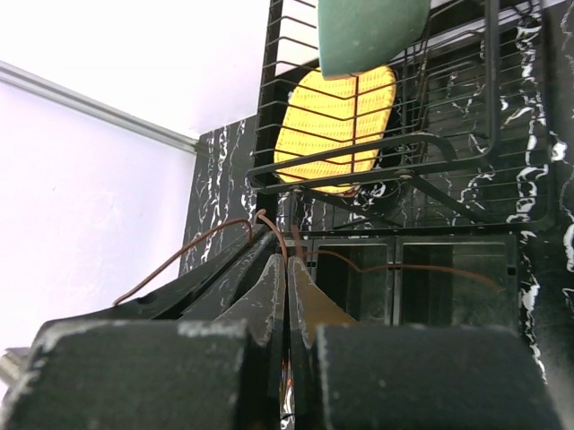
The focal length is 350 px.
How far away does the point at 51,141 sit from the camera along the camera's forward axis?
71.6 centimetres

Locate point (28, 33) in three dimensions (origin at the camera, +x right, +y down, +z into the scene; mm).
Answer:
(-422, -298, 559)

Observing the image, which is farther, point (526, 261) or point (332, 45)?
point (526, 261)

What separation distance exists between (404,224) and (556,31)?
0.925 ft

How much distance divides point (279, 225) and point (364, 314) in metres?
0.23

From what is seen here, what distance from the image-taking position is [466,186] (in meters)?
0.43

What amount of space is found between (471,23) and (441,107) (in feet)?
0.35

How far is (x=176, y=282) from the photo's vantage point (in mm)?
163

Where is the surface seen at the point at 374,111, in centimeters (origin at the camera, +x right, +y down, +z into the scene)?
(11.4, -14.5, 47.4)

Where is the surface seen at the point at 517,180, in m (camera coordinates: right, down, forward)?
(0.260, -0.044, 0.399)

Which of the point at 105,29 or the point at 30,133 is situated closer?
the point at 105,29

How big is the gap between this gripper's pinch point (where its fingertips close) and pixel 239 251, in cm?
4.2

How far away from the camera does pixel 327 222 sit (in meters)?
0.57

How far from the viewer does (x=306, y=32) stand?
1.690 ft

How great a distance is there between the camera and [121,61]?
613 millimetres

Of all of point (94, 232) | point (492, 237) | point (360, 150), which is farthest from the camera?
point (94, 232)

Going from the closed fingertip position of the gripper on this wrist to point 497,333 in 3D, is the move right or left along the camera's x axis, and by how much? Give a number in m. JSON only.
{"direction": "right", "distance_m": 0.022}

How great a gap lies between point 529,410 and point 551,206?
430mm

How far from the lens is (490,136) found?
19.9 cm

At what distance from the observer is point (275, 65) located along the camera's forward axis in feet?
1.18

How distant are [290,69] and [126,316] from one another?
54.6cm

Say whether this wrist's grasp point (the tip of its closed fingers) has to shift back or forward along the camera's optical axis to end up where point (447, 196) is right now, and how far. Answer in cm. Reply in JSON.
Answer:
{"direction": "forward", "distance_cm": 13.0}

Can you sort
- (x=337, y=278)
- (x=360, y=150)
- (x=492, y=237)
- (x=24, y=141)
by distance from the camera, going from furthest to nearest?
1. (x=24, y=141)
2. (x=337, y=278)
3. (x=492, y=237)
4. (x=360, y=150)

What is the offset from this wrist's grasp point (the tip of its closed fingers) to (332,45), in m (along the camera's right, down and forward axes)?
(0.030, -0.138, 0.090)

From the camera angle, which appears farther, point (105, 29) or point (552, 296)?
point (105, 29)

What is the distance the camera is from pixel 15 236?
670 millimetres

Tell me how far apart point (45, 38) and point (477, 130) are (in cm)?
67.6
